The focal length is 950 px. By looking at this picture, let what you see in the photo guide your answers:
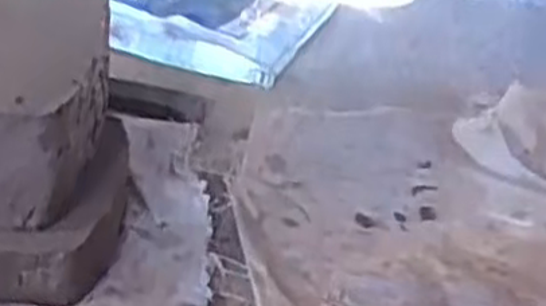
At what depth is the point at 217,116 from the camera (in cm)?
102.8

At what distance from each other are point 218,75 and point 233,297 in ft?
1.336

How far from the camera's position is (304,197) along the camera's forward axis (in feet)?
3.074

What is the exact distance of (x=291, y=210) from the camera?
0.922 m

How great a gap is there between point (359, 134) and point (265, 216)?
0.673ft

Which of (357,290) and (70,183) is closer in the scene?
(70,183)

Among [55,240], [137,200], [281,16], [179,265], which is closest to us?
[55,240]

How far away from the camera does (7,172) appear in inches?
27.17

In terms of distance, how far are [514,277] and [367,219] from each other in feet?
0.467

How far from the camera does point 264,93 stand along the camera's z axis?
110.8 centimetres

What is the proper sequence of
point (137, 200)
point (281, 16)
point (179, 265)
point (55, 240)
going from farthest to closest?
point (281, 16), point (137, 200), point (179, 265), point (55, 240)

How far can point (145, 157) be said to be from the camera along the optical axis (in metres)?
0.929

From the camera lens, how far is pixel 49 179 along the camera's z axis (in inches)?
27.61

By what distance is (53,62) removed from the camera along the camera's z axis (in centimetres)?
72.6

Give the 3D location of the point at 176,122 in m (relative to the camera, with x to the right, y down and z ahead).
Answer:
(-0.101, -0.032, 0.997)

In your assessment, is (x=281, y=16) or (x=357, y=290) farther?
(x=281, y=16)

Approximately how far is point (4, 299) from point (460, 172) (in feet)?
1.602

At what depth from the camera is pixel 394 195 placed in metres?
0.969

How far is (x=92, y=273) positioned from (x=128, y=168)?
157mm

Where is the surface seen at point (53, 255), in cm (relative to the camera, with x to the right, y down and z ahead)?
(-17.0, 8.0, 72.3)

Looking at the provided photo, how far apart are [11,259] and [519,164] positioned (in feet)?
1.776

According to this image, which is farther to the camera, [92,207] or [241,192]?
[241,192]

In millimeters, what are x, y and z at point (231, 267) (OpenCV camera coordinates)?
(-36, 99, 822)
